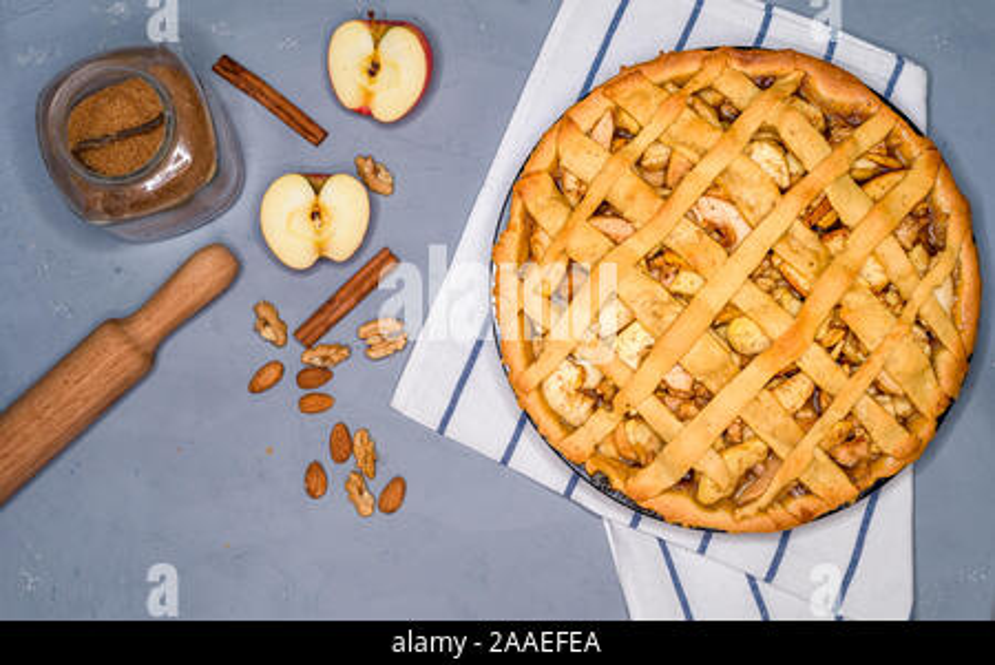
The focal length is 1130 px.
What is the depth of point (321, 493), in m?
0.70
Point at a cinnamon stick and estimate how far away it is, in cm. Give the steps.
Position in the image: (270, 98)
Edge pixels: (217, 60), (323, 140)
Span in pixels = sqrt((323 - 217)**2 + (140 - 60)**2) = 133 px
True span ~ 8.2 cm
Depth = focal length * true span / span in pixels = 1130 * 8.2 / 133 = 69.7 cm
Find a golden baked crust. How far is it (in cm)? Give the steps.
Position in the image: (737, 288)
Edge pixels: (533, 151), (936, 420)
Span in pixels = sqrt((936 - 533)**2 + (420 - 151)**2) = 485 px
True span ~ 25.9 cm
Depth = focal length * true span / span in pixels = 1130 * 25.9 / 485 = 60.3 cm
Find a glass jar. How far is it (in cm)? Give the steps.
Position in the image: (173, 164)
Edge pixels: (51, 82), (228, 206)
Span in pixels = sqrt((228 - 51)**2 + (206 - 82)**2) = 216 px
True span ~ 12.4 cm
Depth = focal length * true span / span in pixels = 1130 * 12.4 / 216 = 64.9 cm
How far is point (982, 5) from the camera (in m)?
0.70
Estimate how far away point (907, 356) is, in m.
0.59
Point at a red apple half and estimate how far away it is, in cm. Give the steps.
Position in the image: (379, 67)
Edge pixels: (332, 36), (423, 93)
Span in pixels = sqrt((423 - 332)**2 + (93 - 36)**2) = 107 px
True span ~ 6.5 cm
Depth = focal length * true span / span in pixels = 1130 * 6.5 / 107 = 68.6 cm
